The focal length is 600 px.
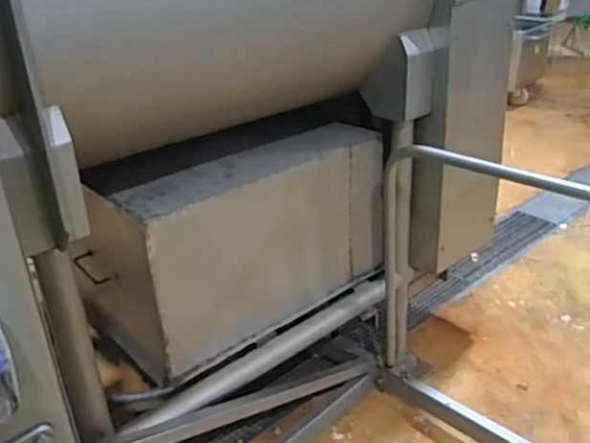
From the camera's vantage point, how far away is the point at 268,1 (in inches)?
54.68

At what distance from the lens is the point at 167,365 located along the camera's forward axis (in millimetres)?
1615

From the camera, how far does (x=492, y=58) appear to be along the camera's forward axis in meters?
1.87

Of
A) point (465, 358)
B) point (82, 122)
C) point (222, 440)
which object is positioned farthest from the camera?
point (465, 358)

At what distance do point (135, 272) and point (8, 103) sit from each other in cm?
62.4

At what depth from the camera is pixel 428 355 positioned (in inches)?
89.89

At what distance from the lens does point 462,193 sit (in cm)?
194.2

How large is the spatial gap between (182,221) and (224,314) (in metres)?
0.36

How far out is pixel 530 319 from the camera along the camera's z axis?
2.40m

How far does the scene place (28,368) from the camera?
0.74 m

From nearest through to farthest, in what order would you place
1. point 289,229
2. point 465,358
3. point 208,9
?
1. point 208,9
2. point 289,229
3. point 465,358

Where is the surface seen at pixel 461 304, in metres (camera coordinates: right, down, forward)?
(0.735, 0.366, 2.612)

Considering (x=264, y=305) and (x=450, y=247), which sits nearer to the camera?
(x=264, y=305)

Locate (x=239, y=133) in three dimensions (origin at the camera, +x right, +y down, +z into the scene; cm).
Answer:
(-16.0, -25.6, 173.9)

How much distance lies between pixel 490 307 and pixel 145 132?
1.82 meters

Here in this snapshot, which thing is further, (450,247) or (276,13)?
(450,247)

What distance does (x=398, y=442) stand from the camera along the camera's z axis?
193.2 cm

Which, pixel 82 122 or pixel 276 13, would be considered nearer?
pixel 82 122

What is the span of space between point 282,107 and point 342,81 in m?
0.21

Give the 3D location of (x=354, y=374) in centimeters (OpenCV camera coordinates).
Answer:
(21.1, 53.4, 209.1)

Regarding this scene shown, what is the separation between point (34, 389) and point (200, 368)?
0.96 meters

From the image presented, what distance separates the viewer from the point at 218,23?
4.369ft

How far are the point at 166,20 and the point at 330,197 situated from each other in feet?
2.55
